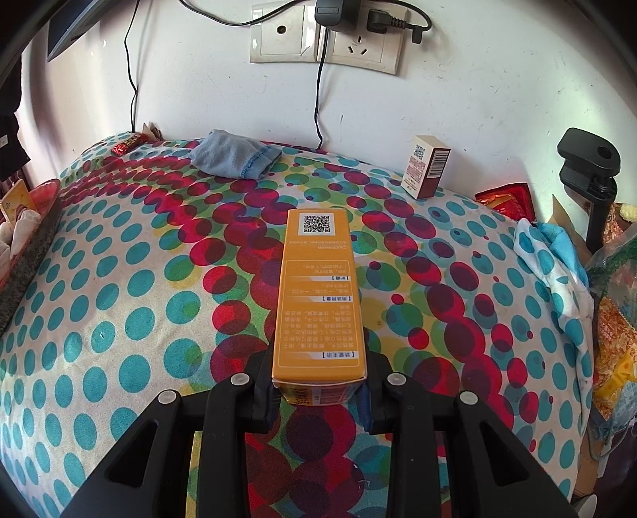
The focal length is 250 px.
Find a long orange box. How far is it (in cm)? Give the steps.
Pixel: (320, 295)
Endpoints: (277, 307), (360, 307)
Apparent size = 360 - 277 = 83 px
Physical size ≈ 3.0 cm
Depth = focal length · physical size / apparent size = 250 · 3.0 / 83 = 9.0 cm
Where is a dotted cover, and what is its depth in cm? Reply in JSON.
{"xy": [119, 302], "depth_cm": 13.1}
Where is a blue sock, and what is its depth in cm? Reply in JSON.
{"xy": [235, 157], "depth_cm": 21.8}
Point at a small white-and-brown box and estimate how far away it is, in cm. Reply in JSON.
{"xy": [425, 167], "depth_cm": 20.1}
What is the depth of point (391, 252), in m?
0.179
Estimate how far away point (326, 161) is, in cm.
26.5
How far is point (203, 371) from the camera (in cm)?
11.3
